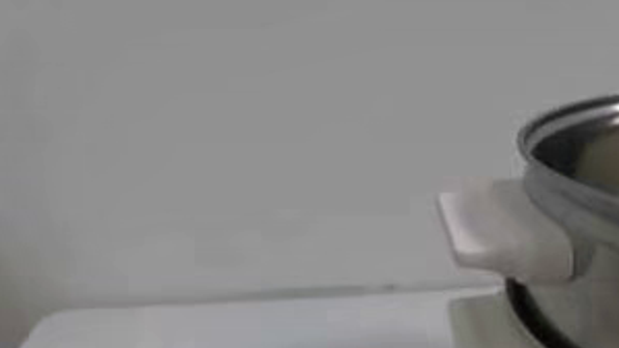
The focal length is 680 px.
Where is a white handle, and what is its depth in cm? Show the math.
Pixel: (506, 239)
Opposite edges: (452, 251), (556, 223)
Size in the image = √((556 − 452)² + (251 − 223)²) = 108 px
Actual size ≈ 4.3 cm
Distance = focal length × actual size / size in the image = 680 × 4.3 / 108 = 27.1 cm
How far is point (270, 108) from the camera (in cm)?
62.7
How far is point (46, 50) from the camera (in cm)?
61.6
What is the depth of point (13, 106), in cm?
63.9
